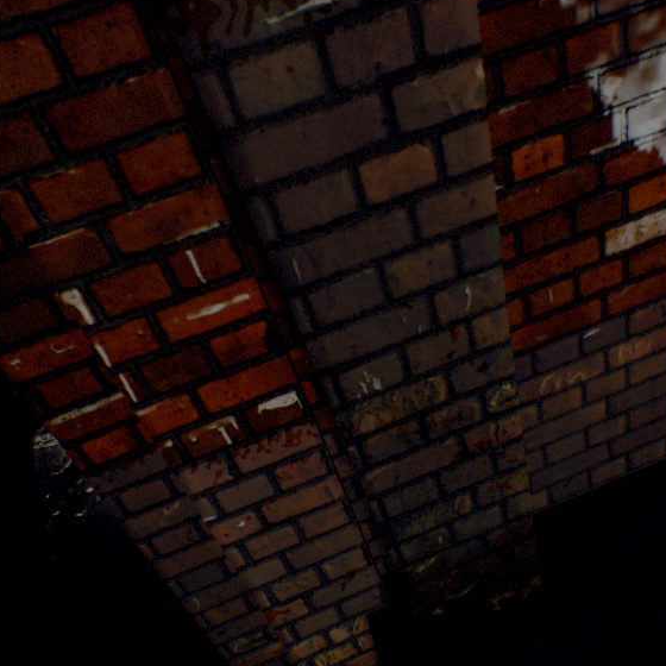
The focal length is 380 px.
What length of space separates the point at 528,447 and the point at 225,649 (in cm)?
129

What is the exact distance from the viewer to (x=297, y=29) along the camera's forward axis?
58 centimetres

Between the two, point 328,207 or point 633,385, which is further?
point 633,385

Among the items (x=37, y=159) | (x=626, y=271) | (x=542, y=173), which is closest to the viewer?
(x=37, y=159)

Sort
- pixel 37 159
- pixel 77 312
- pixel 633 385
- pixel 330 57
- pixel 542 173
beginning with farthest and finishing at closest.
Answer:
pixel 633 385 > pixel 542 173 > pixel 77 312 > pixel 37 159 > pixel 330 57

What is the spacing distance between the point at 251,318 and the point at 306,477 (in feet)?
1.48

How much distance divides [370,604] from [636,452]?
1.07 metres

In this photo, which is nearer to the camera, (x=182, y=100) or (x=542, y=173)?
(x=182, y=100)

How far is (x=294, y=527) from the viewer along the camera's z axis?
1.02 meters

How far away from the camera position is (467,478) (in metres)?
0.97

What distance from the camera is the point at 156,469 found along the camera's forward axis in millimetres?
1062

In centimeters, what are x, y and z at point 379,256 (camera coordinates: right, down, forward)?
(9, -14, 73)

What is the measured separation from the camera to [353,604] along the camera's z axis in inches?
45.9

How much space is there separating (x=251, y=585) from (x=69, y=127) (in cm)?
116

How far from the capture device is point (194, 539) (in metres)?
1.16

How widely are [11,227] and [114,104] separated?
0.39m

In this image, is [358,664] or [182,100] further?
[358,664]

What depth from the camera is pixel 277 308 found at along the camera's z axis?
93 centimetres

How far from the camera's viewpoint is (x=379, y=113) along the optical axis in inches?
25.4

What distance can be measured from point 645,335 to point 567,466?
1.62 ft

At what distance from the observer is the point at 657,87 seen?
93cm

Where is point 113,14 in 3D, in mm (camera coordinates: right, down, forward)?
(-348, -504, 621)

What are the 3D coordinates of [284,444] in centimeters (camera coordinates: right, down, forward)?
(-12, 28, 93)
